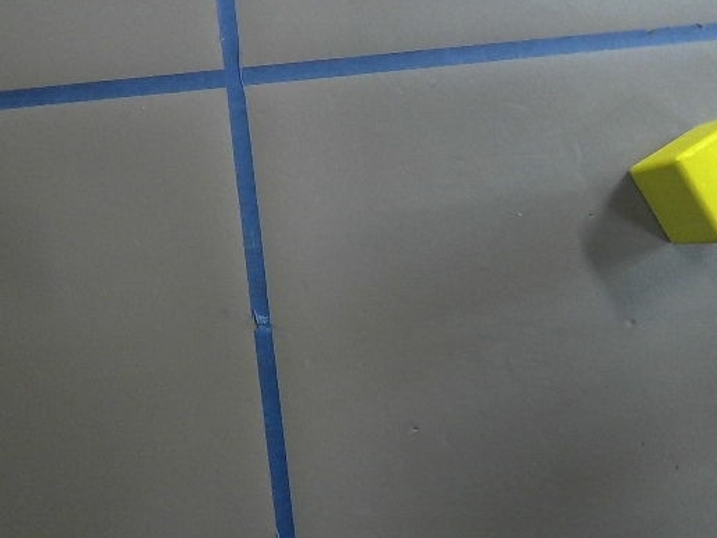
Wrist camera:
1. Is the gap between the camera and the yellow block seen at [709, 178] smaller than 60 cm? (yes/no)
Yes
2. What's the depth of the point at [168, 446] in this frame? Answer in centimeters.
I'd estimate 34.8 cm.
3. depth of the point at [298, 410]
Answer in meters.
Estimated at 0.354 m.
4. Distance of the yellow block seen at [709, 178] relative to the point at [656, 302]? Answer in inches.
3.2 in
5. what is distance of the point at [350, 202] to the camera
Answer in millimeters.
The camera is 355 mm from the point at [350, 202].
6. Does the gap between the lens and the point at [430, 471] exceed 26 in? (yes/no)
No
